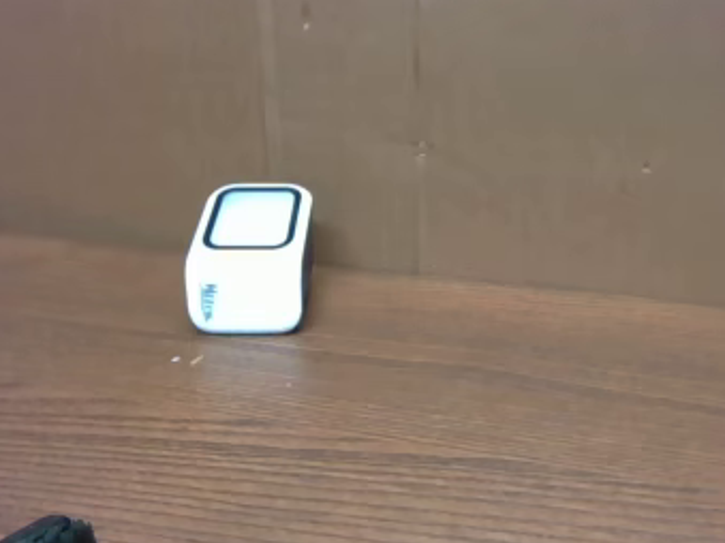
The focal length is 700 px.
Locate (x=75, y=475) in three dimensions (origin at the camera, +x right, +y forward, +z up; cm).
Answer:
(-16.3, 40.8, -11.7)

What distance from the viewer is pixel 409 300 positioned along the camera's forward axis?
612 mm

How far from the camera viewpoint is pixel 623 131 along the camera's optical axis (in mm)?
546

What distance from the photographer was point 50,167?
0.769 m

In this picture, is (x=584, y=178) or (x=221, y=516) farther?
(x=584, y=178)

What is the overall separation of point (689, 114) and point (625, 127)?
49 mm

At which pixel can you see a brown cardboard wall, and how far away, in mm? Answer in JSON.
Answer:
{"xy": [610, 92], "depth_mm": 540}

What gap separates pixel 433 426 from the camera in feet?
1.428

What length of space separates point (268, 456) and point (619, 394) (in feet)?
0.777

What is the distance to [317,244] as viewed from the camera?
68.8 centimetres

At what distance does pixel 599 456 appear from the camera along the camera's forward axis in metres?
0.399

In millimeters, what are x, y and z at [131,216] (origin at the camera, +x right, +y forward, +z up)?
(-239, 755, 56)

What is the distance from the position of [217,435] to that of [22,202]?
0.493 meters

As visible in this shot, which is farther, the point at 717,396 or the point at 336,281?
the point at 336,281

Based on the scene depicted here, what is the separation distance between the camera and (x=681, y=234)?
1.838ft

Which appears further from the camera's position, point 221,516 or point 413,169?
point 413,169

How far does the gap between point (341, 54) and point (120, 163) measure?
270mm

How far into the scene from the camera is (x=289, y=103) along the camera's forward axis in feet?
2.101
